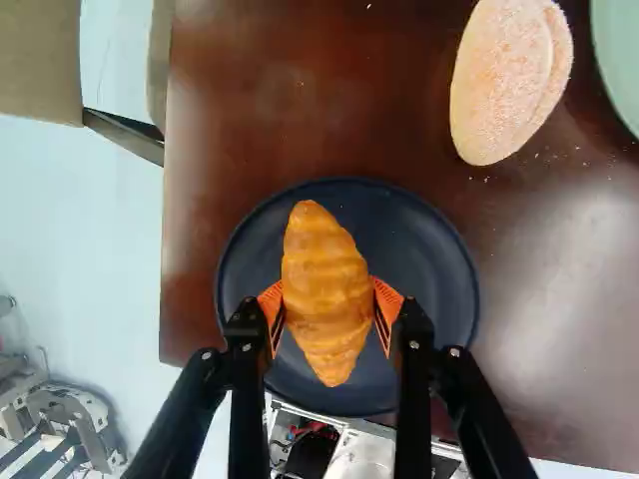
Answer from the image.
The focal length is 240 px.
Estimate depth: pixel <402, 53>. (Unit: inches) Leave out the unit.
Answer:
7.4
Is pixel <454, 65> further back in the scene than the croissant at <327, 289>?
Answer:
yes
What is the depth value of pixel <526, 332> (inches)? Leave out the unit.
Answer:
9.3
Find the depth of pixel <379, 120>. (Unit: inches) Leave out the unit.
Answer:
7.9
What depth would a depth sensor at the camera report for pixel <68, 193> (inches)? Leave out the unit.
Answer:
41.6
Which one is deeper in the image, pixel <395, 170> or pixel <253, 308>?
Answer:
pixel <395, 170>
